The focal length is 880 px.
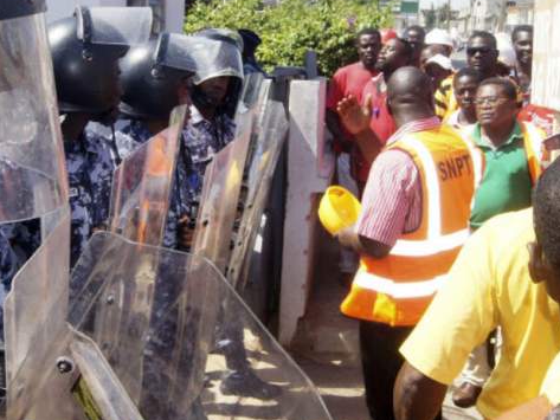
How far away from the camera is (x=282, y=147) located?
18.8 ft

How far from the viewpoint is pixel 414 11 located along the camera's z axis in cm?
3057

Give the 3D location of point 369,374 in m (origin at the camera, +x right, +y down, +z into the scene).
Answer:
(0.36, 0.68, 3.73)

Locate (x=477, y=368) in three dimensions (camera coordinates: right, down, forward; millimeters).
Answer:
(1095, 888, 5160)

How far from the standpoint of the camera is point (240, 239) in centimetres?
457

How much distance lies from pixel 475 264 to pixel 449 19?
6560 cm

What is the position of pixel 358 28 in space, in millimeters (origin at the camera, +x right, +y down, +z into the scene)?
(970, -2282, 11301)

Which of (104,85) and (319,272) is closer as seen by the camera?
(104,85)

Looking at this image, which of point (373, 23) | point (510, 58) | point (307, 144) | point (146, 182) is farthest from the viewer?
point (373, 23)

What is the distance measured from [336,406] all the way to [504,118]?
1790 millimetres

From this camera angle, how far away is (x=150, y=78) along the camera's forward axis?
4464 mm

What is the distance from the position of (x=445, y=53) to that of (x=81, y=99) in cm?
624

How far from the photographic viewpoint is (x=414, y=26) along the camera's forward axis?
10131 millimetres

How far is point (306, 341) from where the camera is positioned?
586cm

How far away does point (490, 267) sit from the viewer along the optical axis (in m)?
2.35

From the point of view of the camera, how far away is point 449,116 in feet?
22.1

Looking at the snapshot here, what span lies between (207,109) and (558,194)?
3.22 metres

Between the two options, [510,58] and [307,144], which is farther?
[510,58]

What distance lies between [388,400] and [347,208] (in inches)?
31.4

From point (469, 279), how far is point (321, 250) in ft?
17.7

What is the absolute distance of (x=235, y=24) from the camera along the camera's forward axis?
37.7 feet

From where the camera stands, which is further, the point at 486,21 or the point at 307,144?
the point at 486,21

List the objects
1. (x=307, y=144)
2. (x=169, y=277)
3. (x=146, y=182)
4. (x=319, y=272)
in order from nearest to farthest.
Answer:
(x=169, y=277)
(x=146, y=182)
(x=307, y=144)
(x=319, y=272)
